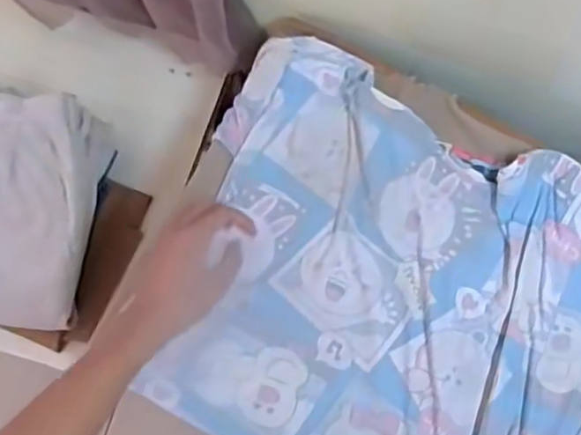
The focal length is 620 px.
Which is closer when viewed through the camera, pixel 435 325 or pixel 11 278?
pixel 435 325

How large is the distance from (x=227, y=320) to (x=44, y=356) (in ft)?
0.883

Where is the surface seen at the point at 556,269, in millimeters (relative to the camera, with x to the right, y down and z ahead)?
(298, 57, 660)

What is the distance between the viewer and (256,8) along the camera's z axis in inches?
32.12

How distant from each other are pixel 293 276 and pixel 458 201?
0.206m

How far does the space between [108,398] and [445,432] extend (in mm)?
338

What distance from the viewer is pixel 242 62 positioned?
0.862 meters

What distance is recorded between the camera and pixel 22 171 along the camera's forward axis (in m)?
0.825

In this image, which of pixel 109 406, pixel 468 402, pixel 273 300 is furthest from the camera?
pixel 273 300

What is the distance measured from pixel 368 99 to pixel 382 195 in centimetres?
11.4

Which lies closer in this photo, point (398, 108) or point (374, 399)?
point (374, 399)

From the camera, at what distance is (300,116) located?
29.96 inches

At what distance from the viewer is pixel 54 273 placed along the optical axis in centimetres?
79.3

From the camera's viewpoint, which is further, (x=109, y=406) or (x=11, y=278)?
(x=11, y=278)

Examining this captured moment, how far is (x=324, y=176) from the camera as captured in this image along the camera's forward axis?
74.3 cm

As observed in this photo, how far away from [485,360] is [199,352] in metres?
0.312

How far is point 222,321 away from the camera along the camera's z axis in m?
0.690

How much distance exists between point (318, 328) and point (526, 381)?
0.764 feet

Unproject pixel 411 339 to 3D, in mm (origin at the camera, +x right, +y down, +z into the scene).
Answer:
(133, 134, 656)

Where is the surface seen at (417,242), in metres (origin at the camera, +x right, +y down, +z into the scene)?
(0.143, 0.029, 0.683)

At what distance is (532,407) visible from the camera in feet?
2.011

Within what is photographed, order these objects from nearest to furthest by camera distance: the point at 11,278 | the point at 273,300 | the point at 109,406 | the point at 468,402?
1. the point at 109,406
2. the point at 468,402
3. the point at 273,300
4. the point at 11,278

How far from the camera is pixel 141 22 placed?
34.39 inches
